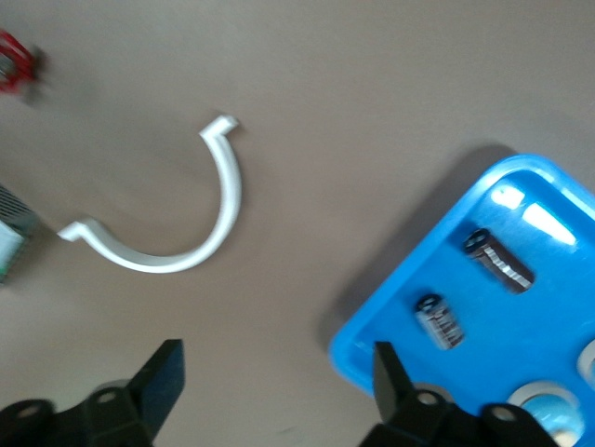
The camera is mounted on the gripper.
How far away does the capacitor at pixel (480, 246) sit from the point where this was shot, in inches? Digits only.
12.3
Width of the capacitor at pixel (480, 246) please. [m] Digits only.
0.023
